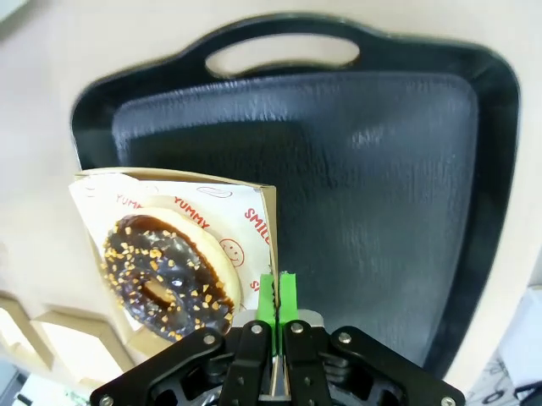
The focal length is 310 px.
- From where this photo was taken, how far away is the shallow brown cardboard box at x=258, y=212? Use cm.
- 13.7 cm.
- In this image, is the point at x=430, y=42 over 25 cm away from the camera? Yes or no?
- No.
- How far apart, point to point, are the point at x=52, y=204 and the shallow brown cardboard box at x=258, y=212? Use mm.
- 212 mm.
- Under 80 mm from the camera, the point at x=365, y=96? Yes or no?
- No.
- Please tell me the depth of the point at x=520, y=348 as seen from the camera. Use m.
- 1.124 m.
